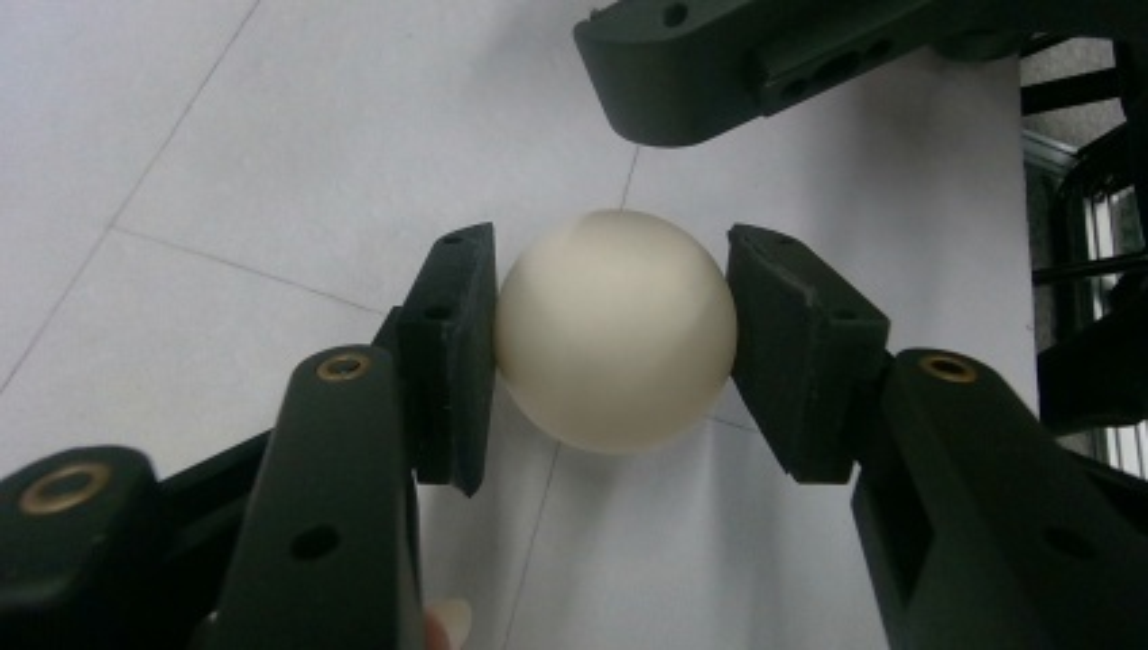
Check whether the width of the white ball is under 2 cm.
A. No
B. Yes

A. No

